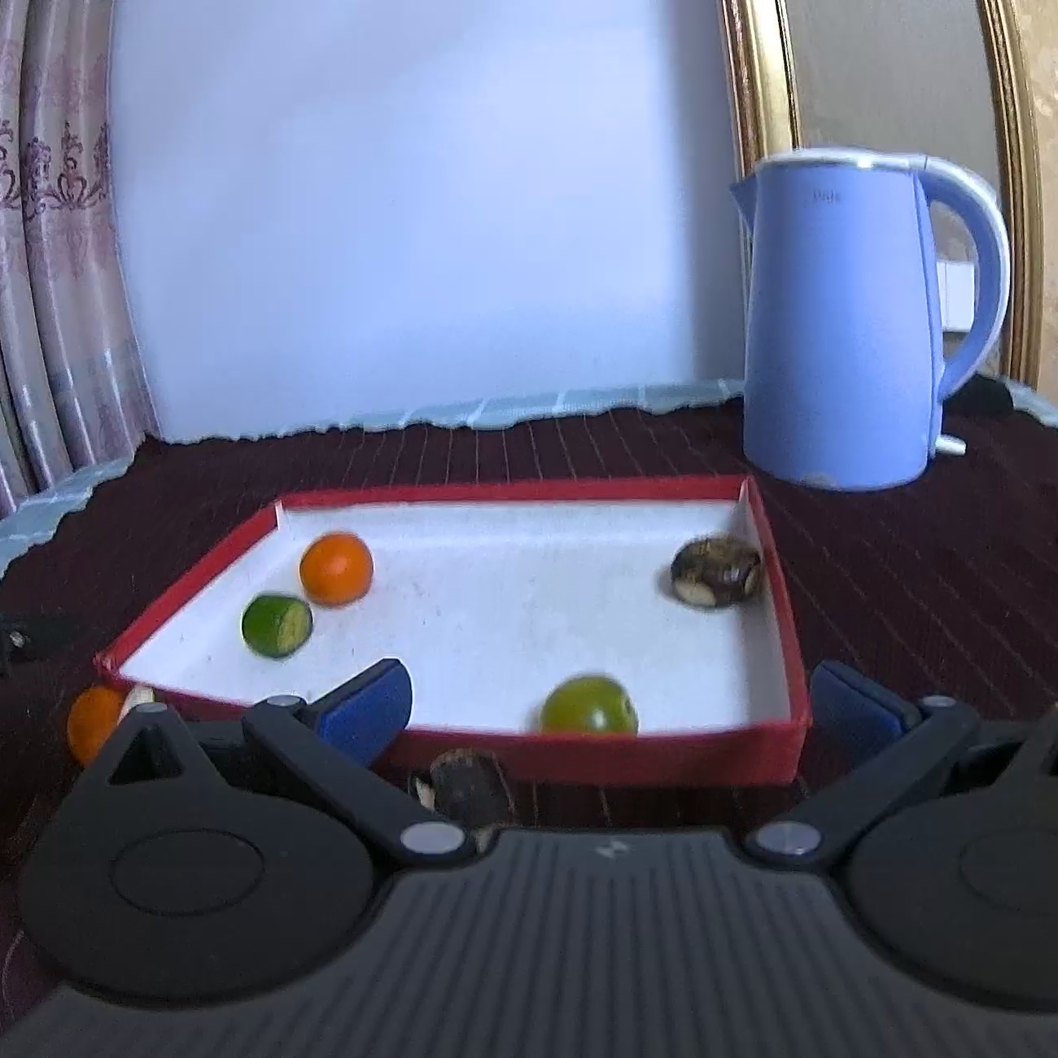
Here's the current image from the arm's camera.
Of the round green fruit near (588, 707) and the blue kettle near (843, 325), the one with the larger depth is the blue kettle.
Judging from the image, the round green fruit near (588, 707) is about 3.3 centimeters long.
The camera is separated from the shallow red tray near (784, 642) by 22.6 centimeters.
